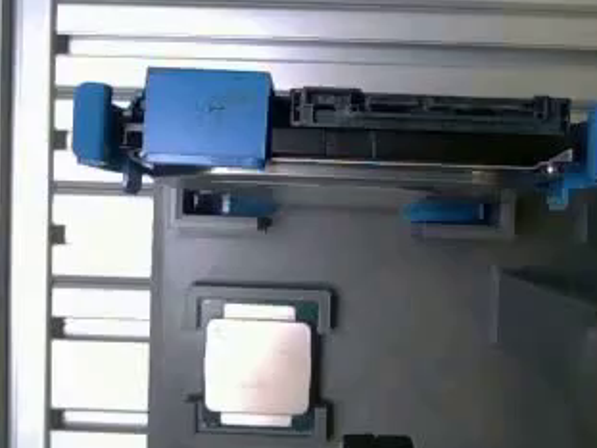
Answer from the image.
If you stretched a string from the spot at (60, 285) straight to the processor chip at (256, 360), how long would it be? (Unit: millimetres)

95

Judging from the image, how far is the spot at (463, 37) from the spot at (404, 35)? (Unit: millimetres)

25

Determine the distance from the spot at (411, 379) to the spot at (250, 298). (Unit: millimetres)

75

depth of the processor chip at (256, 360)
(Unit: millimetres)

302

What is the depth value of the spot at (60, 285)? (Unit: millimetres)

330

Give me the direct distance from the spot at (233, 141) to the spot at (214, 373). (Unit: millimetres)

164

